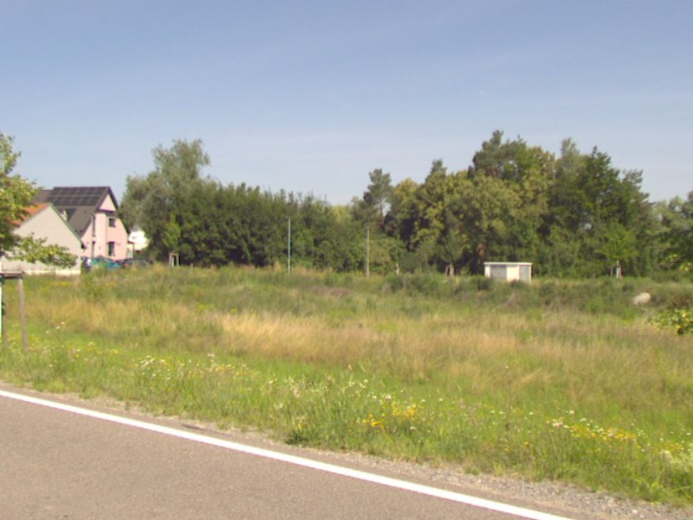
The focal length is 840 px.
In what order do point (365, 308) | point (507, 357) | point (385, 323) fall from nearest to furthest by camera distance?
1. point (507, 357)
2. point (385, 323)
3. point (365, 308)

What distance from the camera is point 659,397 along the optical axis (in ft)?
70.6

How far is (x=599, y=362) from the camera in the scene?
28.0m

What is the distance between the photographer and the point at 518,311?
5340 cm

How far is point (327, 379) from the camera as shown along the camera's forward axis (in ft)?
78.8

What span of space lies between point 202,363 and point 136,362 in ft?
7.51

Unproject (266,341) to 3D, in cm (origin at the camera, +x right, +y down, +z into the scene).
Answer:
(-316, 310, 3281)

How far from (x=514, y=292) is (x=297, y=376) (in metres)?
33.6

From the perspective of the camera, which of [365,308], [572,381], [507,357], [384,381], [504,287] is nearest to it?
[572,381]

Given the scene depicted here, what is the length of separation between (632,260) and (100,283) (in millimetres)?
45411

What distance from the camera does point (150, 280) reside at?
5808 cm

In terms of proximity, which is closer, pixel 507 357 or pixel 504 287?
pixel 507 357

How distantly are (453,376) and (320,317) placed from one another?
1772cm

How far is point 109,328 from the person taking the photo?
125ft

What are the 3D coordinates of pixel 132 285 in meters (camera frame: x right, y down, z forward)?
(-14.01, 1.65, 54.21)

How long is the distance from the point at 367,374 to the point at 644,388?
826 centimetres

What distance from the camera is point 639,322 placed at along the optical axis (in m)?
48.3

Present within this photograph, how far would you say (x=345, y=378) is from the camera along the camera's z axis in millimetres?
25616

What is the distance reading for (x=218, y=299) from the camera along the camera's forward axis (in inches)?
1914

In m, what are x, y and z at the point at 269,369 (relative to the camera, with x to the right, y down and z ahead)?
(-2.57, 3.52, 27.70)

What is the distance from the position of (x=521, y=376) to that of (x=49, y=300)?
30206mm

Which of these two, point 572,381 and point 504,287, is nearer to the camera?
point 572,381

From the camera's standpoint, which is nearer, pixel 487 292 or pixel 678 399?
pixel 678 399
